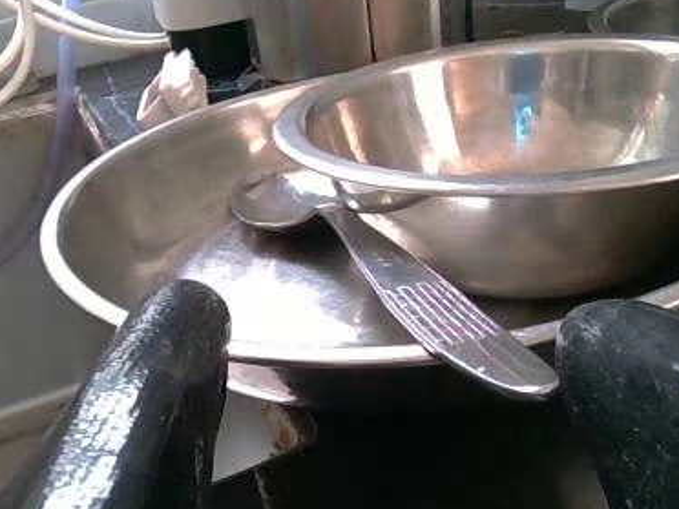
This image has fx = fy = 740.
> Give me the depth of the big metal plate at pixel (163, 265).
21.3cm or so.
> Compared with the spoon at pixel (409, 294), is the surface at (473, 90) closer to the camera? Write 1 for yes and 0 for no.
0
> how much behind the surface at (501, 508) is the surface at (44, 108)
The surface at (44, 108) is 36.3cm farther back.
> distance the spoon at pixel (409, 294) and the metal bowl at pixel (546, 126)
About 10.4cm, straight-line.
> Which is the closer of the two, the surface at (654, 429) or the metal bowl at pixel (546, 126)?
The surface at (654, 429) is closest.
